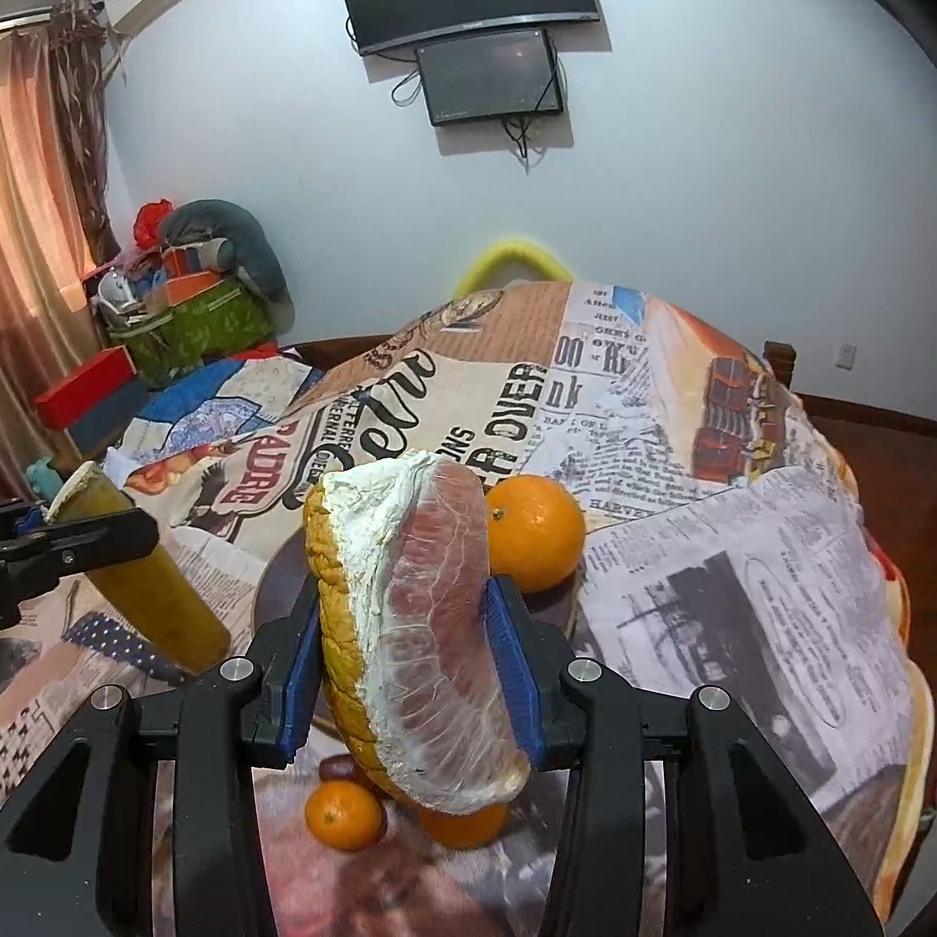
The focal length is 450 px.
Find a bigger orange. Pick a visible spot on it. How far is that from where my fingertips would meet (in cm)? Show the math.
Where the fingertips would meet: pixel (409, 601), depth ≈ 12.9 cm
Bigger orange: pixel (536, 528), depth ≈ 22.1 cm
Ahead = object depth − fingertip depth = 22.1 − 12.9 = 9.2 cm
Right of the fingertips ≈ 6.6 cm
Down from the fingertips ≈ -1.1 cm
Straight-line distance = √(ahead² + right² + down²) = √(9.2² + 6.6² + (-1.1)²) = 11.4 cm
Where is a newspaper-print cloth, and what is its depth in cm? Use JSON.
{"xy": [729, 564], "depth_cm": 22.9}
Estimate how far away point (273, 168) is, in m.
1.300
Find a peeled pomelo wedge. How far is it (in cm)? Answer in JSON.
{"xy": [396, 532], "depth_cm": 9.6}
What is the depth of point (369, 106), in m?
1.064
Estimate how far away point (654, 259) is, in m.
1.103
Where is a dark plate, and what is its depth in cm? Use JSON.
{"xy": [280, 584], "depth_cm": 27.9}
